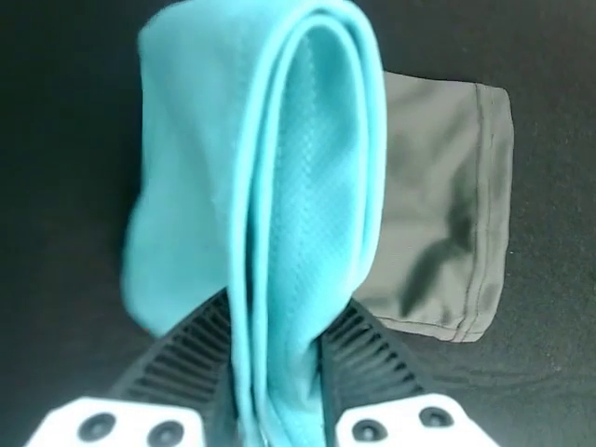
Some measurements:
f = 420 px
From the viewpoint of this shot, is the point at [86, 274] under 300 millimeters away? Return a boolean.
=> True
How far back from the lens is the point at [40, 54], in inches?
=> The point at [40, 54] lies at roughly 9.1 inches from the camera.
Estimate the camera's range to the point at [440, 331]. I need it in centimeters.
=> The camera is separated from the point at [440, 331] by 26.9 centimeters.
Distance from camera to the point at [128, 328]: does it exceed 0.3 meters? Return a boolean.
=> False
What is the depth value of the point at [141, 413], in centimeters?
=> Along the camera's viewing axis, the point at [141, 413] is 7.4 centimeters out.
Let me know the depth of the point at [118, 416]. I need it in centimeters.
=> The camera sees the point at [118, 416] at a depth of 7.4 centimeters.
